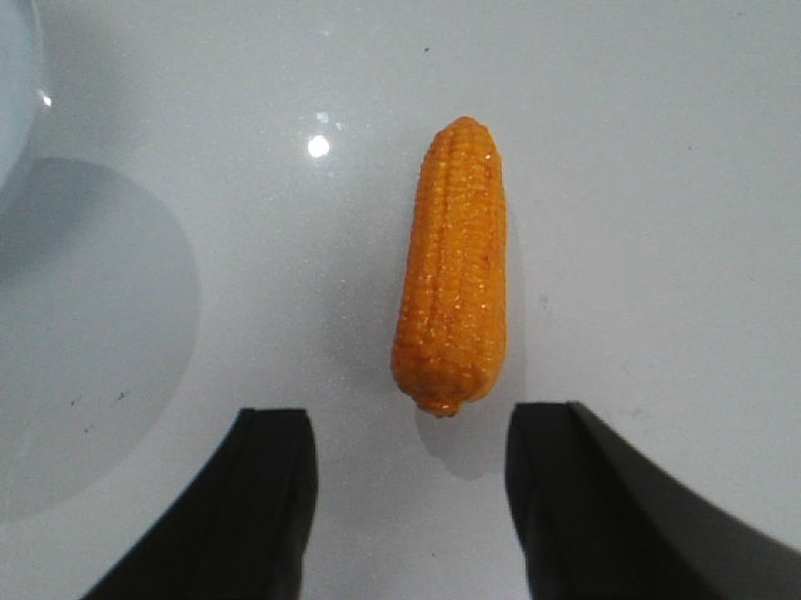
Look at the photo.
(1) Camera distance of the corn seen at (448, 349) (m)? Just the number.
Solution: 0.234
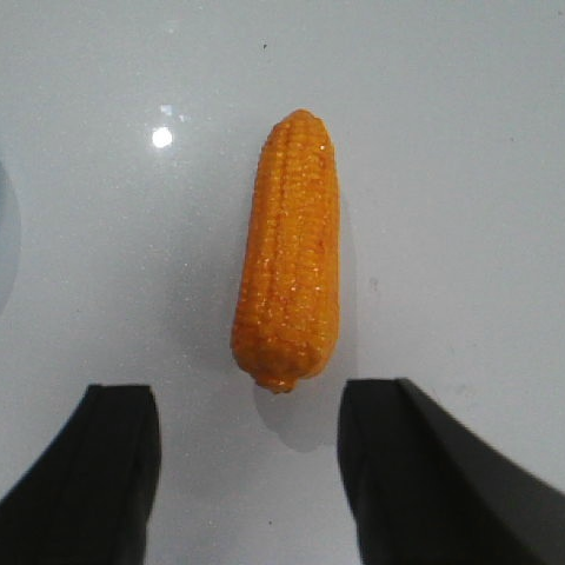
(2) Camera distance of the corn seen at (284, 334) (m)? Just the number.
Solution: 0.233
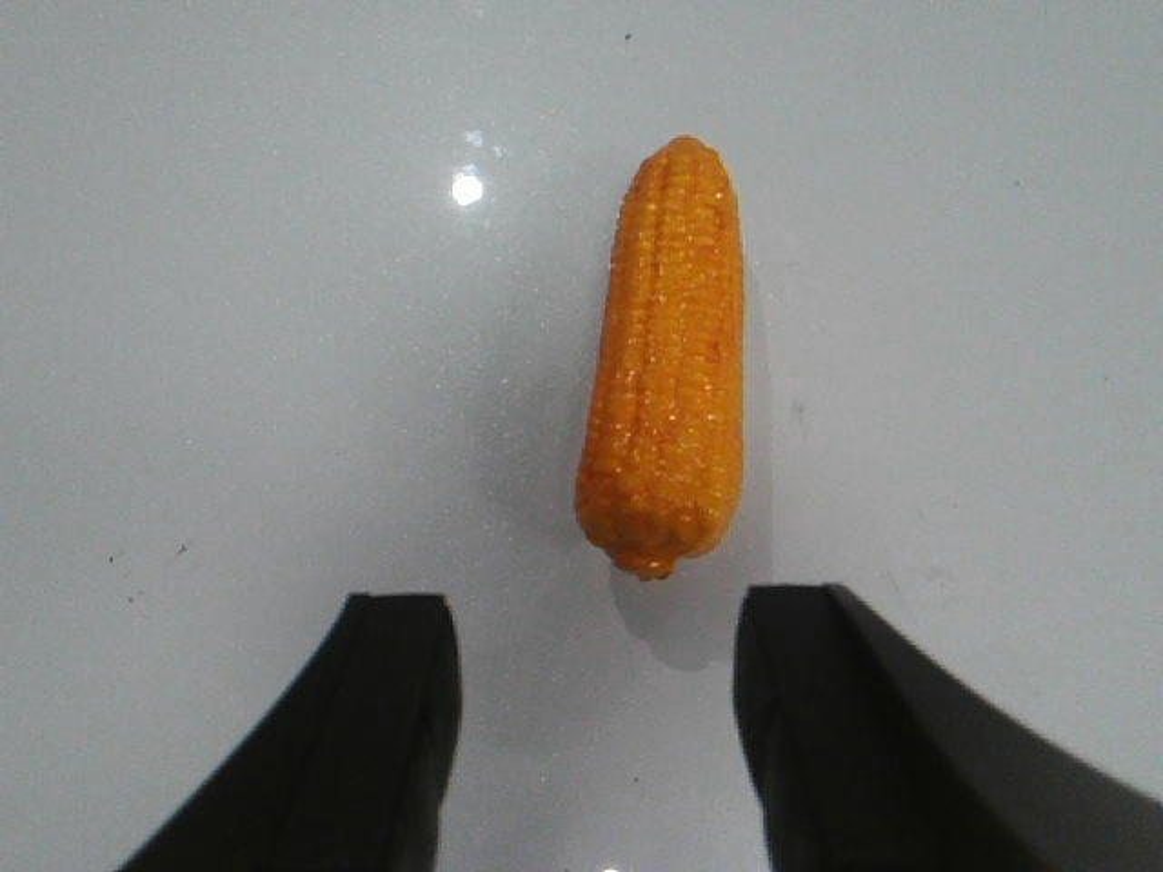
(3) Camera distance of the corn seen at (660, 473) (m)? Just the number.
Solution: 0.232
